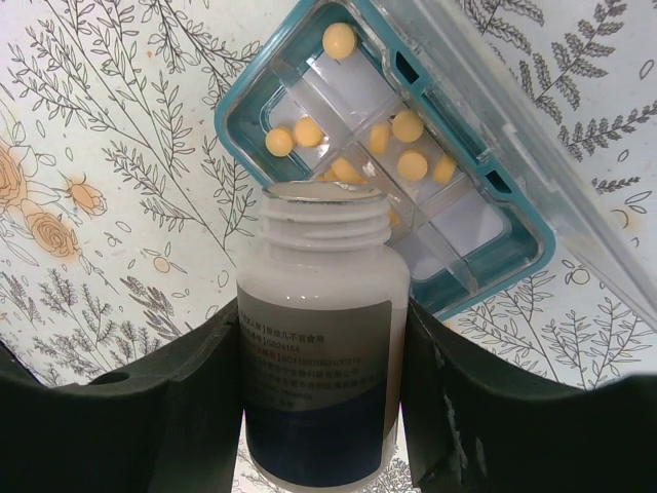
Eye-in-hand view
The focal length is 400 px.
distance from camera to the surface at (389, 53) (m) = 0.115
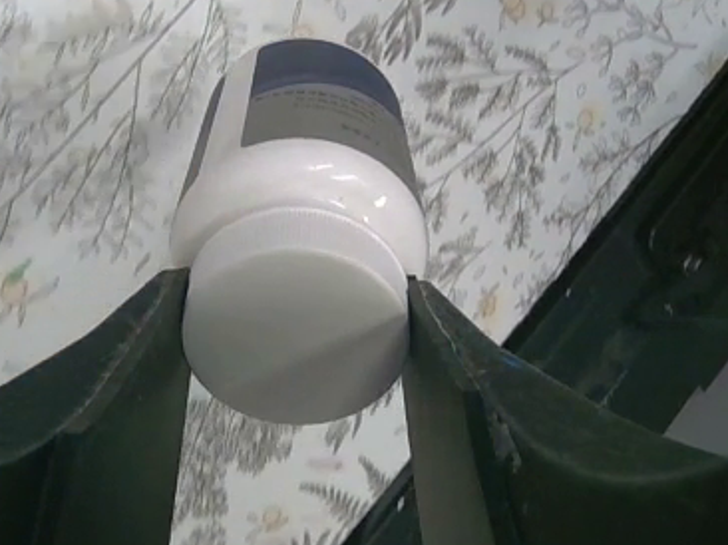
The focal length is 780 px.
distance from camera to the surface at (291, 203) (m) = 0.134
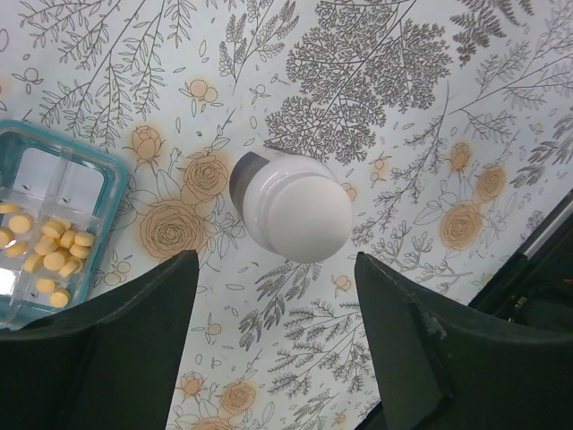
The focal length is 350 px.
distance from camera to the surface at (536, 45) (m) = 0.253
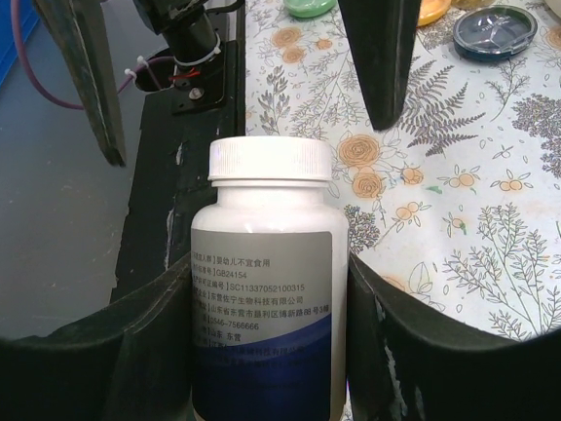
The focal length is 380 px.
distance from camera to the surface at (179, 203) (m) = 0.389
